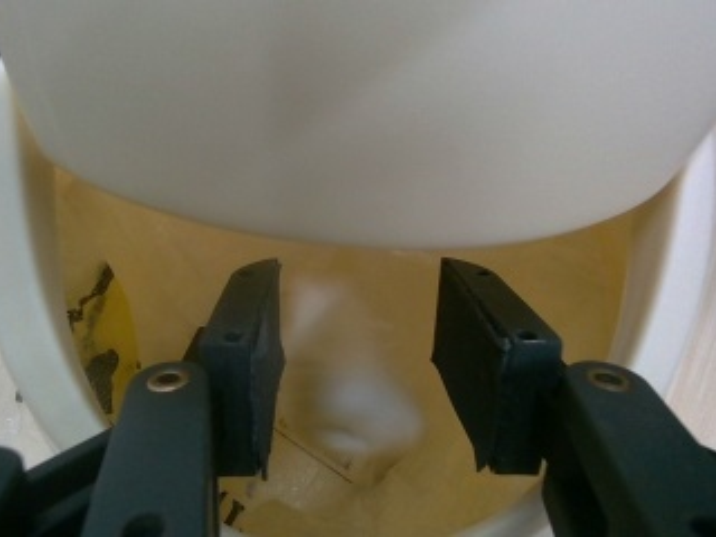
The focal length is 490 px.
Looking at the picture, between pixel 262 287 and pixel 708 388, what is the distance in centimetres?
26.4

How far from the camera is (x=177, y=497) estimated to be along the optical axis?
0.048 metres

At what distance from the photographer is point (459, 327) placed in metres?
0.093

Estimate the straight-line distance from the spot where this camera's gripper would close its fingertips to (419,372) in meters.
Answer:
0.125

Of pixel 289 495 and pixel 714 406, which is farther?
pixel 714 406

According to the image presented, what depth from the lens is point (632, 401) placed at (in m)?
0.067

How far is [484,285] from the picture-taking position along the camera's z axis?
9.3 cm

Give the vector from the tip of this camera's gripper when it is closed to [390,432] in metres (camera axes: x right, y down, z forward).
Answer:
(0.015, 0.064, 0.099)

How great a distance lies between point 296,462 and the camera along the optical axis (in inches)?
7.86

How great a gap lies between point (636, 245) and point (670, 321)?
0.045 feet

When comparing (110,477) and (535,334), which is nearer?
(110,477)

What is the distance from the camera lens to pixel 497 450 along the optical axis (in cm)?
7.9

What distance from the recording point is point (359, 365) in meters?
0.226

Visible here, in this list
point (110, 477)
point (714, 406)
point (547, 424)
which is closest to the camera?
point (110, 477)

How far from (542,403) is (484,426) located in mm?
11

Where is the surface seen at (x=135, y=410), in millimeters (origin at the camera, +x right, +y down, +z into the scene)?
(-29, 19, 61)

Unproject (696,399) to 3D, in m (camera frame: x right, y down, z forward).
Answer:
(0.167, 0.065, 0.256)

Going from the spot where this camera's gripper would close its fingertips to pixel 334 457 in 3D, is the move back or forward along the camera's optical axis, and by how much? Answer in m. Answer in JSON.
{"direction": "forward", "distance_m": 0.090}

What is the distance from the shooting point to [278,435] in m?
0.205

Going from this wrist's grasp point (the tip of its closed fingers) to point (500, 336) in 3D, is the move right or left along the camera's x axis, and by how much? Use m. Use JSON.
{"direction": "right", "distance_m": 0.023}

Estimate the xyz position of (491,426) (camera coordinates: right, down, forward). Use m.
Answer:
(0.021, 0.025, 0.079)

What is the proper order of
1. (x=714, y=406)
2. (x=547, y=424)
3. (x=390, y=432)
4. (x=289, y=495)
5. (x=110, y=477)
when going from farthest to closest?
1. (x=714, y=406)
2. (x=390, y=432)
3. (x=289, y=495)
4. (x=547, y=424)
5. (x=110, y=477)

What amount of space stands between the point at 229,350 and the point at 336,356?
158 millimetres

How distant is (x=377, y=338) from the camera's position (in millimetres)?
232

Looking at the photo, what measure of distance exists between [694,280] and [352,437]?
15.5 cm

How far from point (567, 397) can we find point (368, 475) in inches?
5.93

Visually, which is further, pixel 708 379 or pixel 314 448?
pixel 708 379
